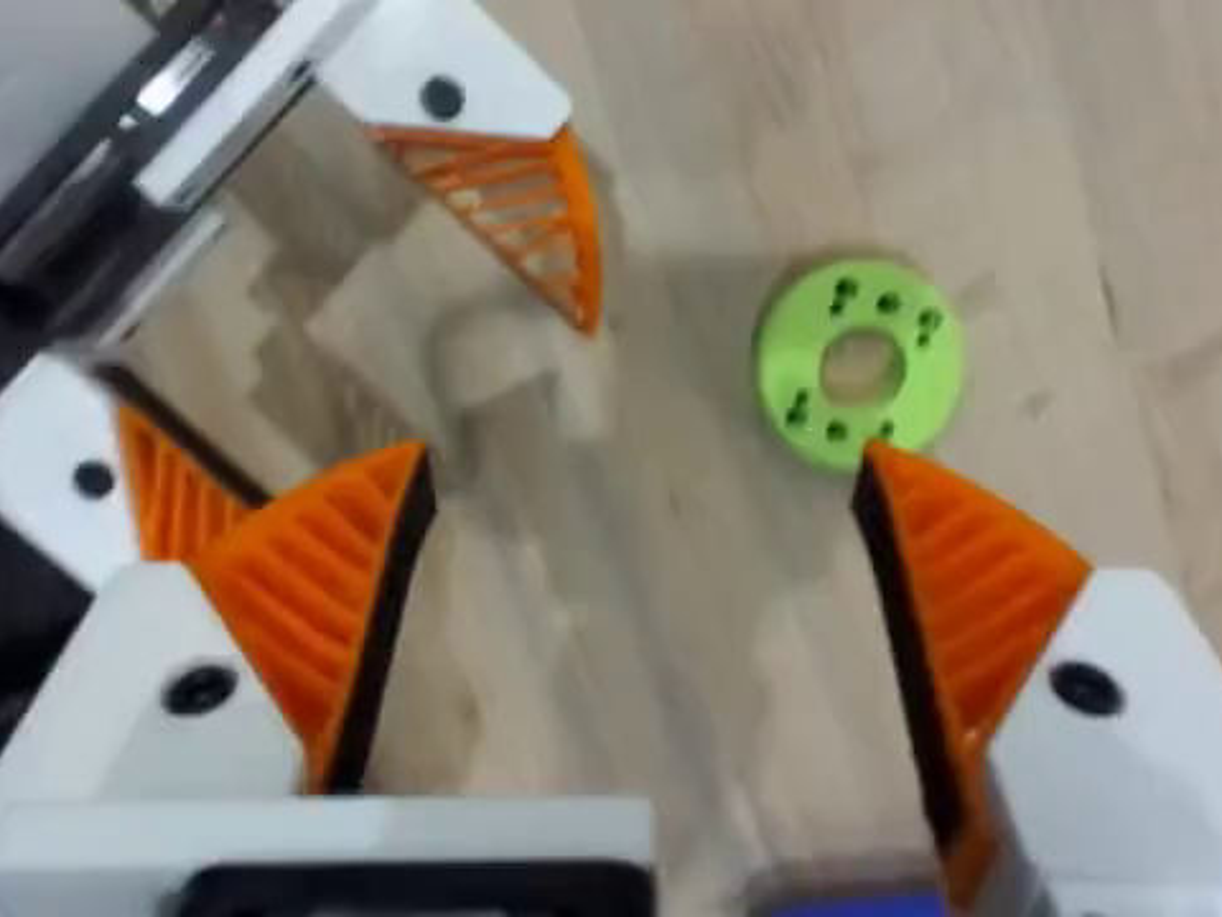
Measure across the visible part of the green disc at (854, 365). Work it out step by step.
Physical size ≈ 8.5 cm
Edges: (757, 365), (963, 365)
Size in pixels = 963 − 757 = 206 px
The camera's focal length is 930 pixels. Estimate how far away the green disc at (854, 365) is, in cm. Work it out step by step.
Depth = focal length × physical size ÷ size in pixels = 930 × 8.5 ÷ 206 = 38.4 cm
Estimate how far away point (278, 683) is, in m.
0.120
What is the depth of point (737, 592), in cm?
42.0
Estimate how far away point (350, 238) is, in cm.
39.7
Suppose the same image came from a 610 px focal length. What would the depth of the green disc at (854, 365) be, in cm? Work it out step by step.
Depth = focal length × physical size ÷ size in pixels = 610 × 8.5 ÷ 206 = 25.2 cm
